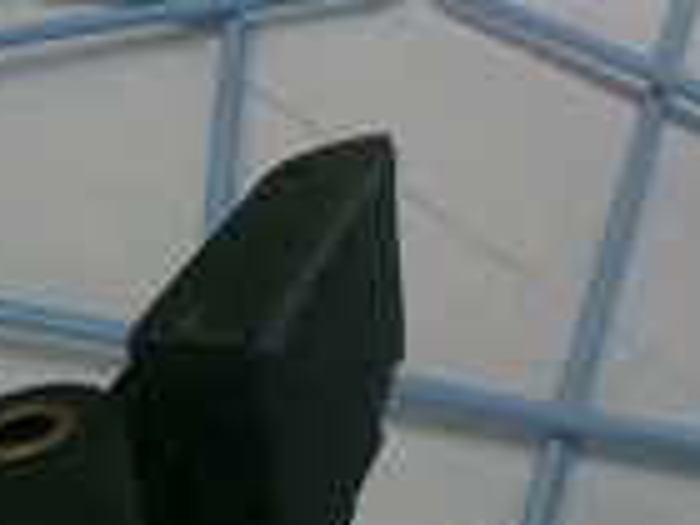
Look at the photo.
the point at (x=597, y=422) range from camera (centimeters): 17.9
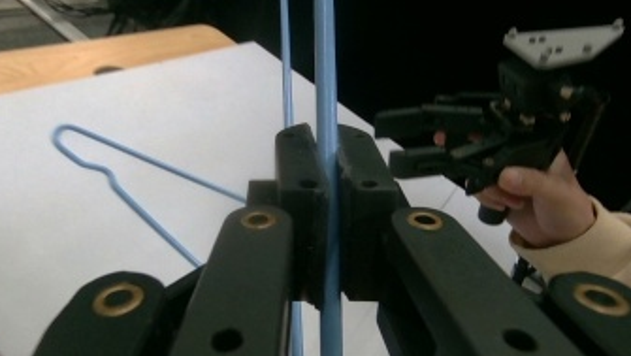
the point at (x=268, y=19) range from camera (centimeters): 145.1
